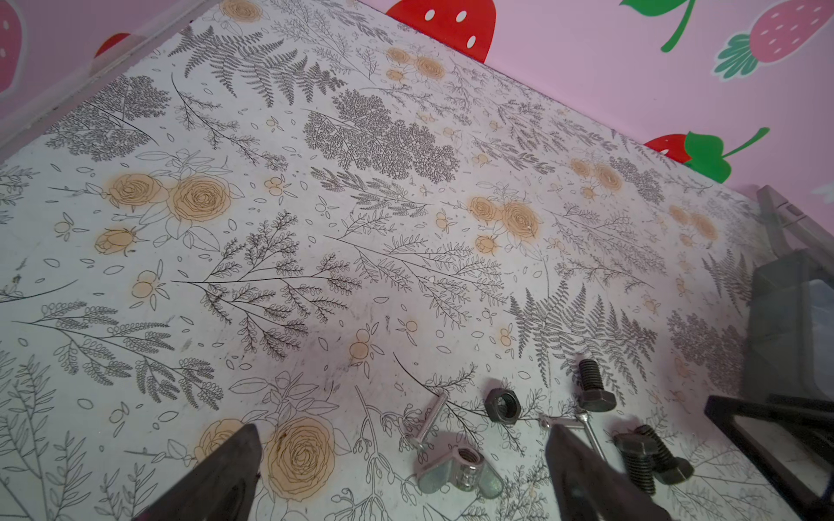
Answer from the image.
(1) Before approaching the silver screw at (415, 440), how far must I move horizontally and vertically to be lined up?
Solution: Shift it 0.5cm right and 8.3cm down.
(2) Relative to the gripper, how far over to the left or right is the black nut at (502, 404)?
Solution: My estimate is 6.7cm right.
(3) Relative to the gripper, how far over to the left or right is the black bolt at (597, 400)?
Solution: 13.5cm right.
